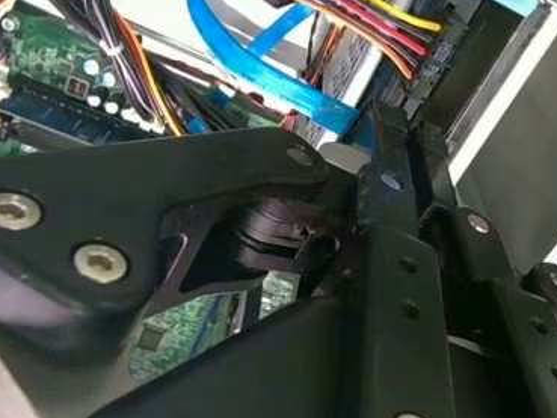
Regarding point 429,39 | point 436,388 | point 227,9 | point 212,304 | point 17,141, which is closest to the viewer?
point 436,388

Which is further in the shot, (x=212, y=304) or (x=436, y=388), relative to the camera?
(x=212, y=304)

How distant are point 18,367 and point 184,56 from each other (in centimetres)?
27.6

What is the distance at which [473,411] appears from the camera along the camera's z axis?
0.269 ft

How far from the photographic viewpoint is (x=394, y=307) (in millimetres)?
83

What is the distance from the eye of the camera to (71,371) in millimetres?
74

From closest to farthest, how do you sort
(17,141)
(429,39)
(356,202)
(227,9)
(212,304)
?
1. (356,202)
2. (429,39)
3. (227,9)
4. (17,141)
5. (212,304)

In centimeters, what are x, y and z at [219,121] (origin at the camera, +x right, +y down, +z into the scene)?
(-2.6, -4.0, 27.4)

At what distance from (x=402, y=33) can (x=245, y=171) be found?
0.253 feet

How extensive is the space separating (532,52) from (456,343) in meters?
0.100

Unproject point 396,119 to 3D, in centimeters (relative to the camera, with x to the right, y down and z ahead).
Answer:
(3.1, -2.3, 15.4)

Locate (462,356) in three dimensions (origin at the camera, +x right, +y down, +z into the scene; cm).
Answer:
(2.9, 2.3, 9.2)

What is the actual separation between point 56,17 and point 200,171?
10.10 inches

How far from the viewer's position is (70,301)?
7.0cm

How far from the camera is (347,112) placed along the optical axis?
17.4cm

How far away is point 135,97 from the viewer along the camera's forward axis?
0.272 metres

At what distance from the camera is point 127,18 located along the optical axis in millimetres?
322

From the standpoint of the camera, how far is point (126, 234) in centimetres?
8.1

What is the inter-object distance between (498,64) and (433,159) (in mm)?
42

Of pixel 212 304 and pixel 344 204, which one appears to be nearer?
pixel 344 204

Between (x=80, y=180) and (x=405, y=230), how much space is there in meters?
0.054

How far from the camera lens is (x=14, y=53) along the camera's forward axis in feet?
1.054
